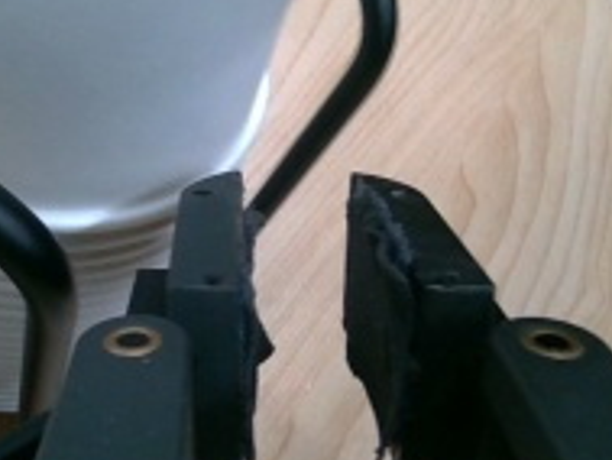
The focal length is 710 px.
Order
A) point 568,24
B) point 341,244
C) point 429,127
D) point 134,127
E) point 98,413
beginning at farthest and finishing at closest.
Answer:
1. point 568,24
2. point 429,127
3. point 341,244
4. point 134,127
5. point 98,413

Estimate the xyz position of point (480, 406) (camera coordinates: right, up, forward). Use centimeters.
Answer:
(1.9, -1.9, 8.0)

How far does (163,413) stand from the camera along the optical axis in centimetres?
6.2

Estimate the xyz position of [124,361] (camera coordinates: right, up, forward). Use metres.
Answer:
(-0.018, -0.013, 0.068)

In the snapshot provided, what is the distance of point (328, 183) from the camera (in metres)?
0.26

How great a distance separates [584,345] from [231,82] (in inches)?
2.14

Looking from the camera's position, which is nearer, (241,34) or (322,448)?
(241,34)

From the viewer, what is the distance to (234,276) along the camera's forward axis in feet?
0.26

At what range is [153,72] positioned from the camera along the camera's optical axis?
0.274 feet

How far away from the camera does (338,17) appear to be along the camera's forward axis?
0.31 meters

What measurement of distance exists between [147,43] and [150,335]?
0.109 feet

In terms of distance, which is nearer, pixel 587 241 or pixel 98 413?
pixel 98 413

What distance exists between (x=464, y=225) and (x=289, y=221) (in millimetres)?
75

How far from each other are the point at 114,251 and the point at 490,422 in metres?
0.05

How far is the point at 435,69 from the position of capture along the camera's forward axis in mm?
322

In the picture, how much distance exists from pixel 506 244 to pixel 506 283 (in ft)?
0.06

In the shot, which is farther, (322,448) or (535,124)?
(535,124)

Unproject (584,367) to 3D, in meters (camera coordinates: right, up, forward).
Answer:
(0.026, -0.013, 0.070)

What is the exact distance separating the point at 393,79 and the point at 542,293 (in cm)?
10.7

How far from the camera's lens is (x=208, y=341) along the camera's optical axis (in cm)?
7.6

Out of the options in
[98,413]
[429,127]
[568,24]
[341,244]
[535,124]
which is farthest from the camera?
[568,24]

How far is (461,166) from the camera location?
0.30 metres

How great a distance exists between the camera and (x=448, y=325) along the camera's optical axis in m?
0.08
